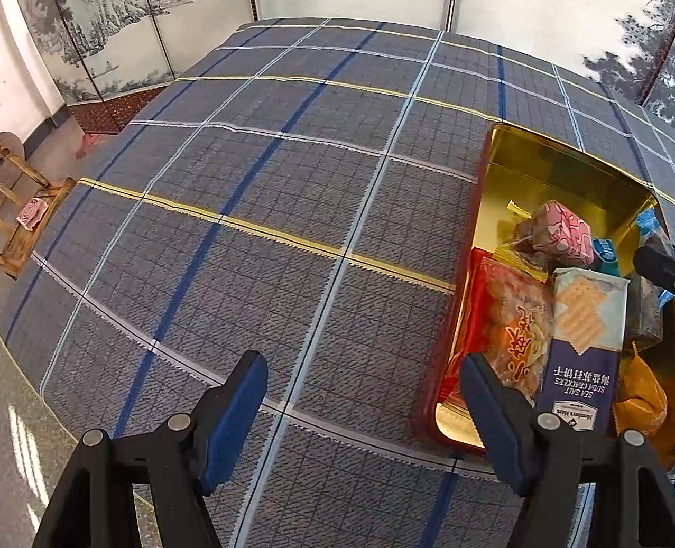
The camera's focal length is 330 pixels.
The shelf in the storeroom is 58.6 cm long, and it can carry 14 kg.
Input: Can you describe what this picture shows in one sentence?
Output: A gold-coloured tray with a red rim holds packaged snacks on a table covered with a grey checked cloth, with a wooden seat off to the left and painted panels in the background.
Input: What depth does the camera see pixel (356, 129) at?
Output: about 0.287 m
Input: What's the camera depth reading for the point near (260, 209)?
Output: about 0.246 m
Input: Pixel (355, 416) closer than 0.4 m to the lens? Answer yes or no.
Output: yes
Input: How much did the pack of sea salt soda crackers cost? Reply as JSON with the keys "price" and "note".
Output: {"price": null, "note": "I can't tell what the pack cost from the photo."}
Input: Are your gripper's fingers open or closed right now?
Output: They are open.
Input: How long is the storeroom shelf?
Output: 58.6 cm
